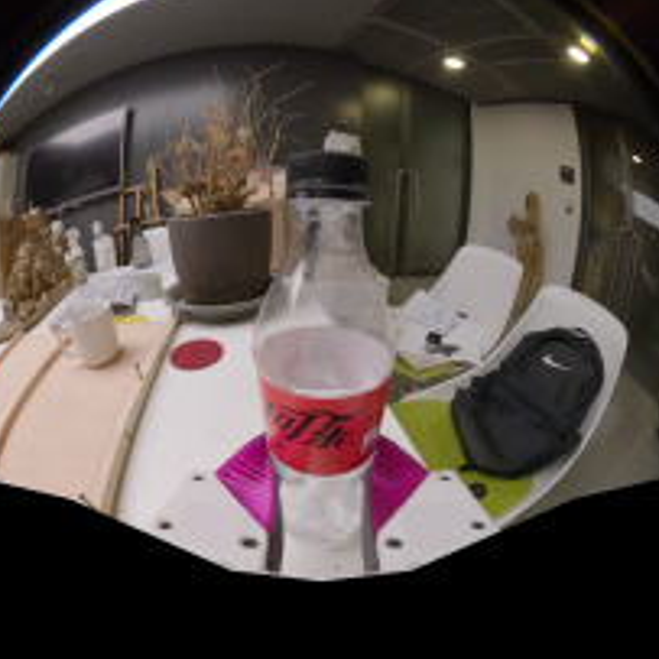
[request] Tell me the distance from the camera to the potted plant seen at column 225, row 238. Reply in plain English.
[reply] The camera is separated from the potted plant seen at column 225, row 238 by 1.5 ft.
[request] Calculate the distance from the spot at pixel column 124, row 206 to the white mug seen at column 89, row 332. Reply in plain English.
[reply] The vector from the spot at pixel column 124, row 206 to the white mug seen at column 89, row 332 has a length of 8.0 ft.
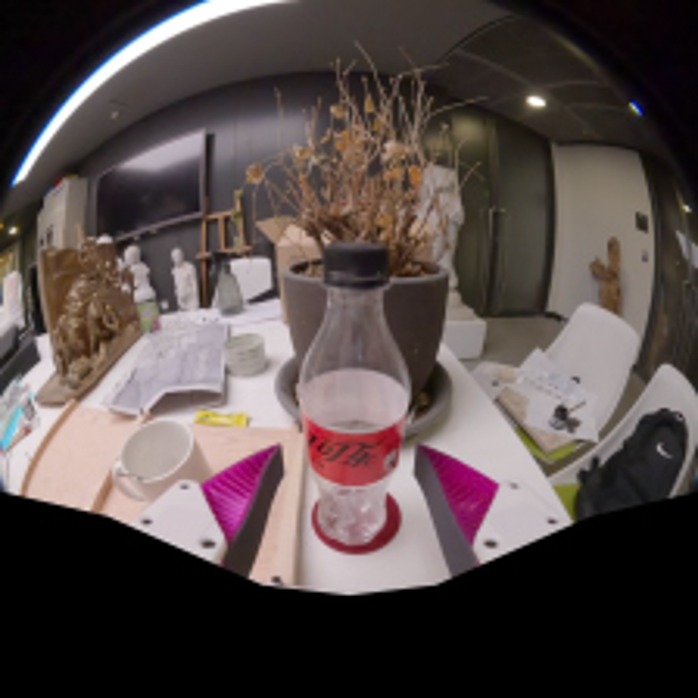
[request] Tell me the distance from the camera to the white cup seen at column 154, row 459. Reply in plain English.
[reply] The camera is separated from the white cup seen at column 154, row 459 by 0.7 ft.
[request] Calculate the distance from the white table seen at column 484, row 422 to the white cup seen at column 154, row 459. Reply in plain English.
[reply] The vector from the white table seen at column 484, row 422 to the white cup seen at column 154, row 459 has a length of 1.4 ft.
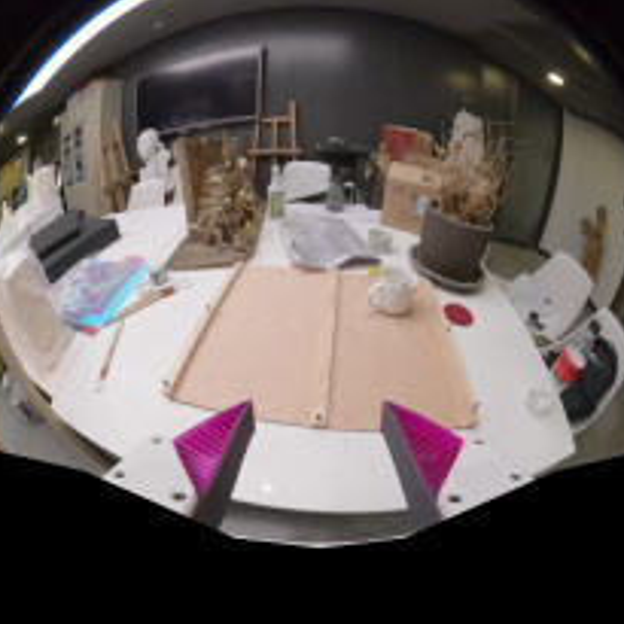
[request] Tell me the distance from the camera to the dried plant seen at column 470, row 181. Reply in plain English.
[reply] The camera is separated from the dried plant seen at column 470, row 181 by 2.0 ft.
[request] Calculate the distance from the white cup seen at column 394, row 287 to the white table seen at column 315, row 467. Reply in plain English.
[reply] The vector from the white cup seen at column 394, row 287 to the white table seen at column 315, row 467 has a length of 1.3 ft.
